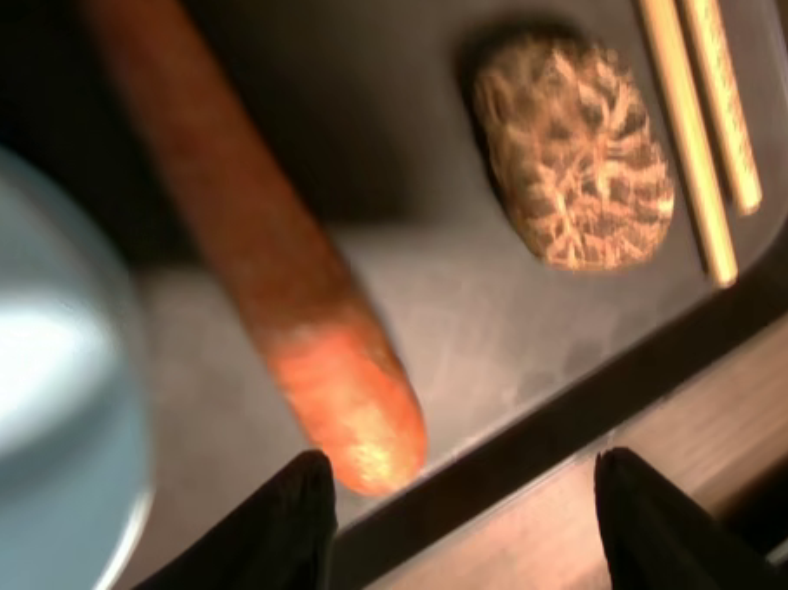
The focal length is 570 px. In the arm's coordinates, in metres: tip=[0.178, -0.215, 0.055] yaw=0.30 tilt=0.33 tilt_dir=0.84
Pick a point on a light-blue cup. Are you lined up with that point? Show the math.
Light-blue cup: pixel (28, 439)
Where the gripper would land: (409, 366)
Gap right in the image ≈ -0.090 m
Gap up in the image ≈ -0.018 m
Image right, in the arm's axes = (cos(yaw), sin(yaw)) = (cos(0.30), sin(0.30)) = (0.955, 0.296)
Image up, in the arm's axes = (-sin(yaw), cos(yaw)) = (-0.296, 0.955)
Move = gap right × image right + gap up × image up = -0.090 × (0.955, 0.296) + (-0.018) × (-0.296, 0.955) = (-0.081, -0.044) m
Target = tip + move = (0.178, -0.215) + (-0.081, -0.044) = (0.097, -0.259) m
Distance to move = √((-0.081)² + (-0.044)²) = 0.092 m
Lined up (within 0.02 m)? 0.092 ≥ 0.02, so no
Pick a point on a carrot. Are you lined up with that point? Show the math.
Carrot: pixel (275, 261)
Where the gripper would land: (409, 366)
Gap right in the image ≈ -0.028 m
Gap up in the image ≈ 0.031 m
Image right, in the arm's axes = (cos(yaw), sin(yaw)) = (cos(0.30), sin(0.30)) = (0.955, 0.296)
Image up, in the arm's axes = (-sin(yaw), cos(yaw)) = (-0.296, 0.955)
Move = gap right × image right + gap up × image up = -0.028 × (0.955, 0.296) + 0.031 × (-0.296, 0.955) = (-0.036, 0.021) m
Target = tip + move = (0.178, -0.215) + (-0.036, 0.021) = (0.142, -0.194) m
Distance to move = √((-0.036)² + 0.021²) = 0.042 m
Lined up (within 0.02 m)? 0.042 ≥ 0.02, so no
